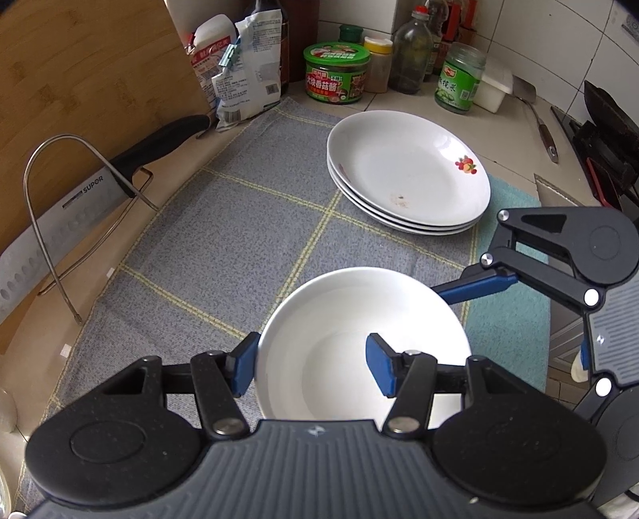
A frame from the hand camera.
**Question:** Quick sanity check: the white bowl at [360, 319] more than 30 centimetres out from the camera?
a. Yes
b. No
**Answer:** b

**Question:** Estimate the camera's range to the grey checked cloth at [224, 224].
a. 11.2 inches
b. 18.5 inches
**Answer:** a

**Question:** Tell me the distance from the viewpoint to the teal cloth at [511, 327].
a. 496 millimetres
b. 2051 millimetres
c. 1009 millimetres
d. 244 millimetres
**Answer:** d

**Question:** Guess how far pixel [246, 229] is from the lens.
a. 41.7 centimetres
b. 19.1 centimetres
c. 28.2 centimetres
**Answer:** c

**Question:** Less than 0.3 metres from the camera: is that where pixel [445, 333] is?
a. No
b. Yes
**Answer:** b

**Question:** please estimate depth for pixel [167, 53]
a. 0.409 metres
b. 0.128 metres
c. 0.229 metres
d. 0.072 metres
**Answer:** c

